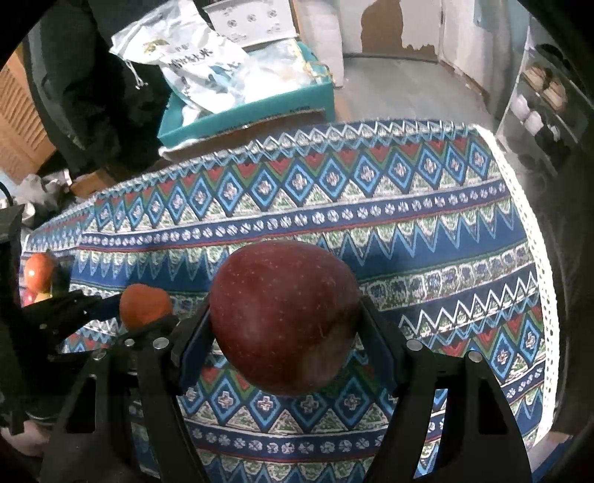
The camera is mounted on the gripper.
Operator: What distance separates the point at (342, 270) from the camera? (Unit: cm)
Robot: 9.6
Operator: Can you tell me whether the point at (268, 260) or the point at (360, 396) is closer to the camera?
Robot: point at (268, 260)
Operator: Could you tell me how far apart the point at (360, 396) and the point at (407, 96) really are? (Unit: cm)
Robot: 117.1
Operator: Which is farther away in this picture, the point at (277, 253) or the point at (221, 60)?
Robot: point at (221, 60)
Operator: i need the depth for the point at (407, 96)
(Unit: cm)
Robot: 82.0
